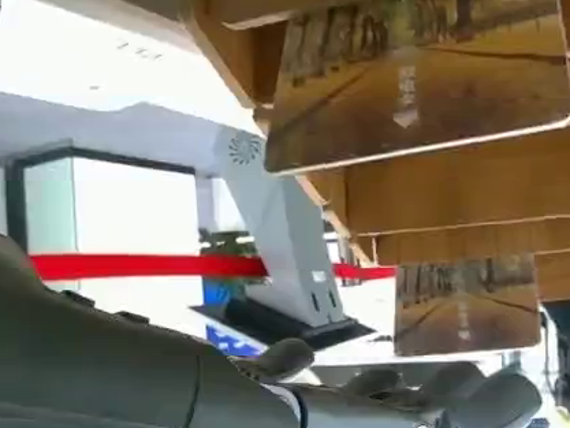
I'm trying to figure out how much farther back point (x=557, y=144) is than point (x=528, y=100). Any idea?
4.0 inches
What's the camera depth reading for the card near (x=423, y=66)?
4.3 inches
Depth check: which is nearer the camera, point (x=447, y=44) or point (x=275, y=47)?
Point (x=447, y=44)
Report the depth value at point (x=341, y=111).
4.4 inches
